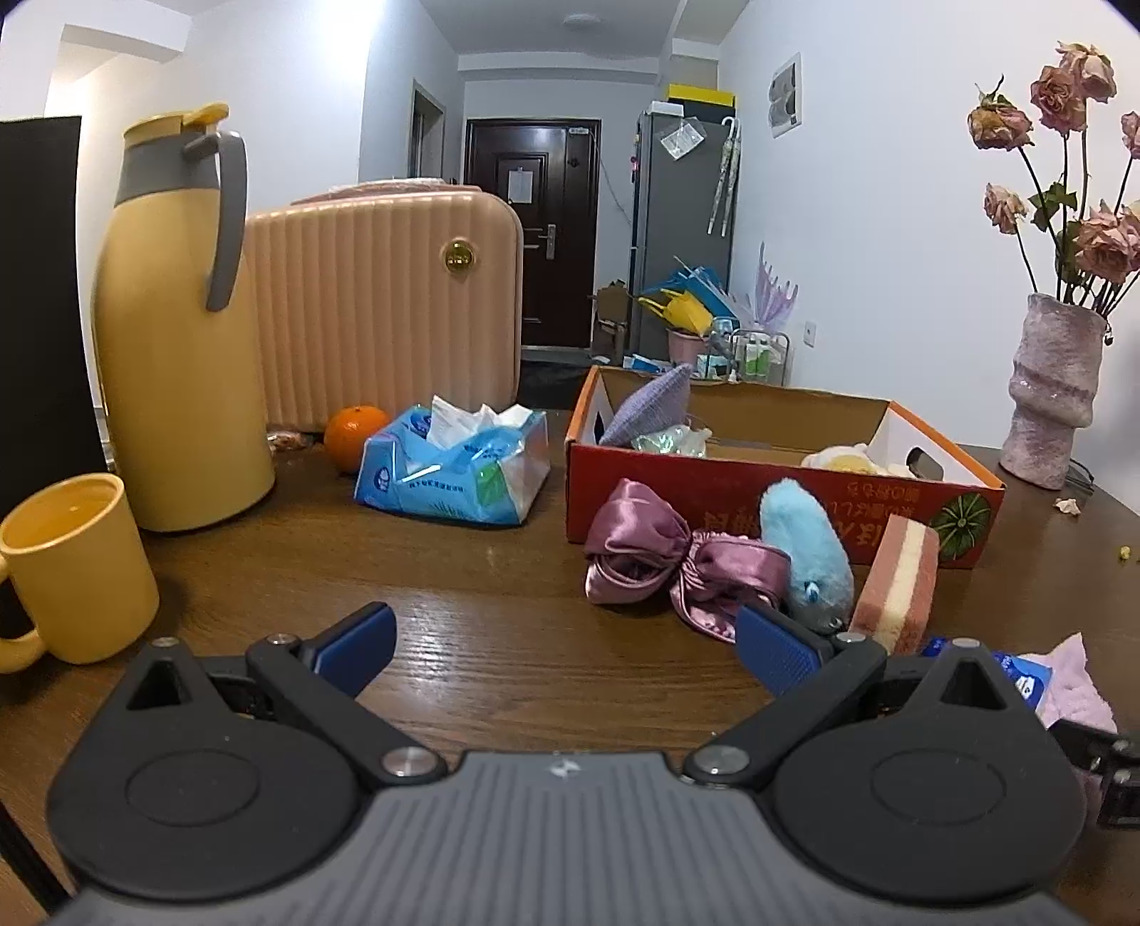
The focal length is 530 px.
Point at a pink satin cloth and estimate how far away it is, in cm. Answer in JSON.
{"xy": [639, 545], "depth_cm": 27.5}
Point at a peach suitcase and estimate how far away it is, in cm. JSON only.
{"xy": [390, 303], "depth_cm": 44.6}
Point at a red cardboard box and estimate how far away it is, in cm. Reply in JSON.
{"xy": [766, 429], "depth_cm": 53.3}
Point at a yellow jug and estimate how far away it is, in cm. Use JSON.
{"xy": [172, 303], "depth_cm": 27.1}
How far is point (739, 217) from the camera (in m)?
2.612
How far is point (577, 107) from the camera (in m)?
3.881
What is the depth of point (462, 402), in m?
0.485
